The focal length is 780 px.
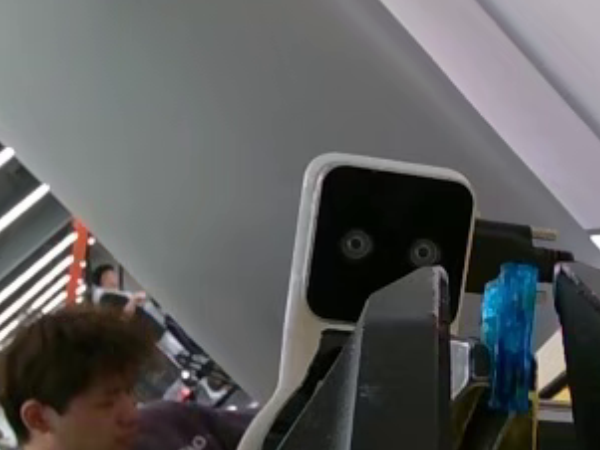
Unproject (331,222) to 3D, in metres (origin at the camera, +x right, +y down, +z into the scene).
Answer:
(0.009, 0.000, 0.211)

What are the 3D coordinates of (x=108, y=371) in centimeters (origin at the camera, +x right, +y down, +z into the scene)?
(-24.3, 19.1, 107.0)

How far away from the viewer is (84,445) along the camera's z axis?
1.061 meters

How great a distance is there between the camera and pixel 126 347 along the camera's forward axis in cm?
108.7

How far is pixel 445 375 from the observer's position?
0.229 feet

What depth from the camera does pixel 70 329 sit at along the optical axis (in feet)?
3.519

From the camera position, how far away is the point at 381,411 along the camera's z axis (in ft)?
0.219

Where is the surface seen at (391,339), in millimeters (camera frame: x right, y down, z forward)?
(9, 11, 75)

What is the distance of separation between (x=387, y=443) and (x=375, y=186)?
0.494 ft

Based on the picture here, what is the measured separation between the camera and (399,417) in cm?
6.6

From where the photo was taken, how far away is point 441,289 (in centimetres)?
8.7

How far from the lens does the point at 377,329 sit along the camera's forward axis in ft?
0.251

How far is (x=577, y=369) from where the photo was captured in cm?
8.5
